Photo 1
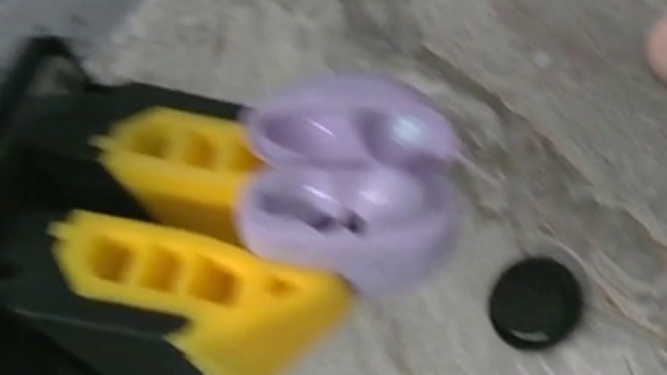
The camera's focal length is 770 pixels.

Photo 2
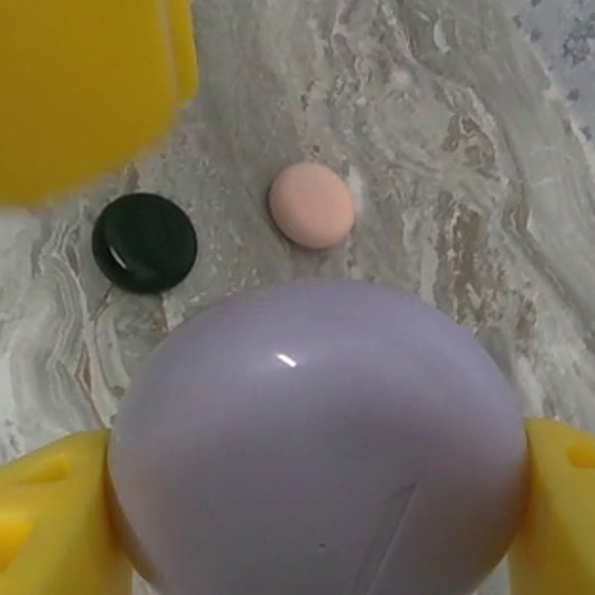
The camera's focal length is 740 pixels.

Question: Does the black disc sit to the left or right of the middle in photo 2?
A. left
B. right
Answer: A.

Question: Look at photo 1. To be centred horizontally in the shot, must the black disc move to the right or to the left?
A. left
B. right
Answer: A.

